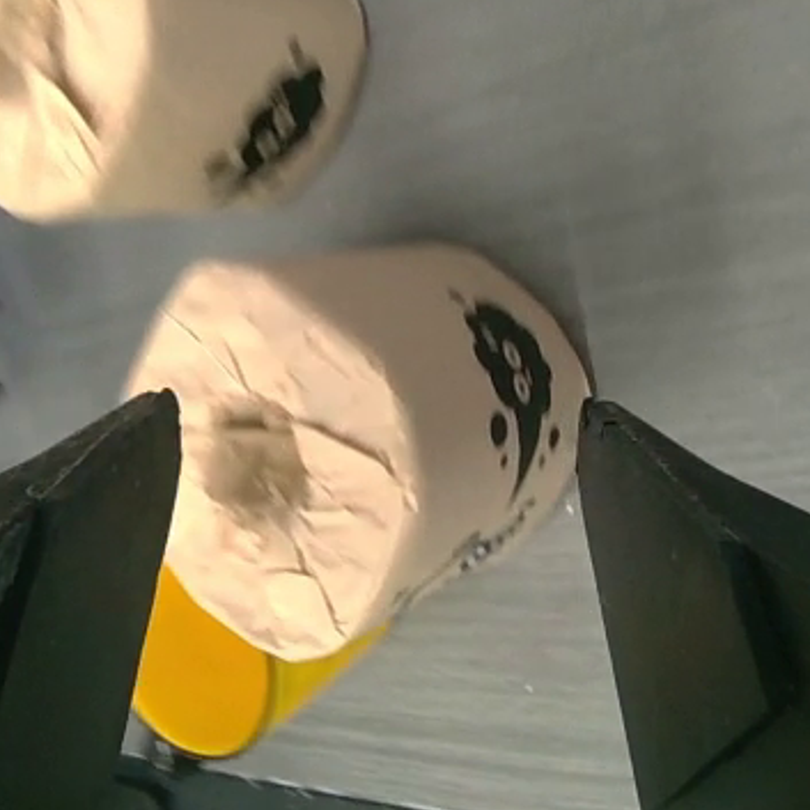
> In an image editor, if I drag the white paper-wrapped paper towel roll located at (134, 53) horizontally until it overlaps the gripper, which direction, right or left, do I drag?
right
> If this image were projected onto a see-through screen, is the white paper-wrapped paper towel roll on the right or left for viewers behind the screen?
right
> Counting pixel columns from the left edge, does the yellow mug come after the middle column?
no
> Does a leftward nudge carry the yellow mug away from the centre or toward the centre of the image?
away from the centre
